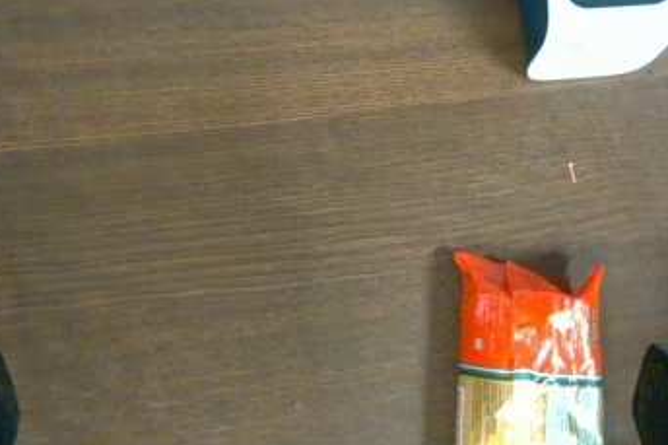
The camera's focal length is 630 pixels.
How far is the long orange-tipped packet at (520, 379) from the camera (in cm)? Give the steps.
True size ≈ 8.0 cm
Edge pixels: (459, 379), (601, 379)
Size in the image = 601 − 459 = 142 px
Depth = focal length × true size / size in the image = 630 × 8.0 / 142 = 35.5 cm
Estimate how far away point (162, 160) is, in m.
0.399
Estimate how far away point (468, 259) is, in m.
0.392
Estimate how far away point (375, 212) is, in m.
0.404
